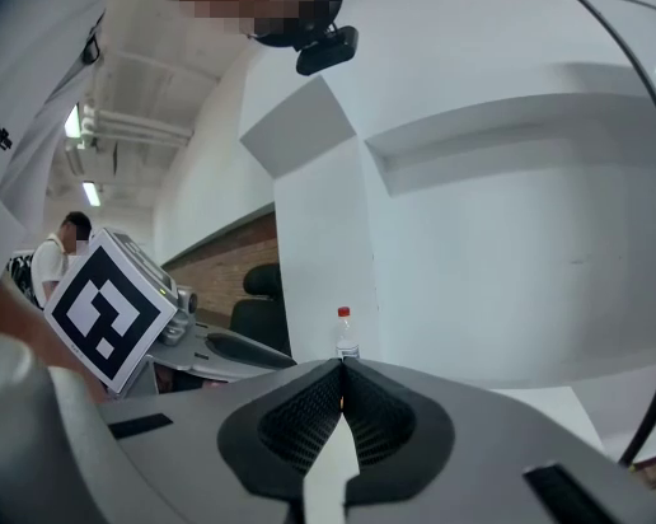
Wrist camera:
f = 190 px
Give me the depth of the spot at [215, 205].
That's 47.9 inches.

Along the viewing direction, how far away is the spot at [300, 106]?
The spot at [300, 106] sits about 17.8 inches away.

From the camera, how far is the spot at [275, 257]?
Looks like 40.8 inches.

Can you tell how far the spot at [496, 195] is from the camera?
About 16.1 inches from the camera.

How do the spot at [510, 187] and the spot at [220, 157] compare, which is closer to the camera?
That would be the spot at [510, 187].

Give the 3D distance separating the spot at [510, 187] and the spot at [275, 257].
Roughly 41.1 inches in a straight line.

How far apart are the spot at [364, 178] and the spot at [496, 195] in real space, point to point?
Roughly 15.1 inches in a straight line.

